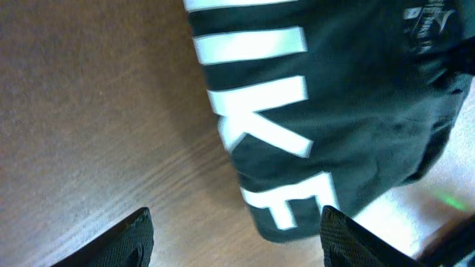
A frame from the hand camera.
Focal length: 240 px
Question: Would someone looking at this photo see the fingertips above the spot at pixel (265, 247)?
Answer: Yes.

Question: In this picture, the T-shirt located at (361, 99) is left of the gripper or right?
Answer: Right.

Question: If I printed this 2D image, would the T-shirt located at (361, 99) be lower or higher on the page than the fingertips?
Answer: Higher.

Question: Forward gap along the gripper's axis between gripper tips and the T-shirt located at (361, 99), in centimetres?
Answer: About 12.2 centimetres.

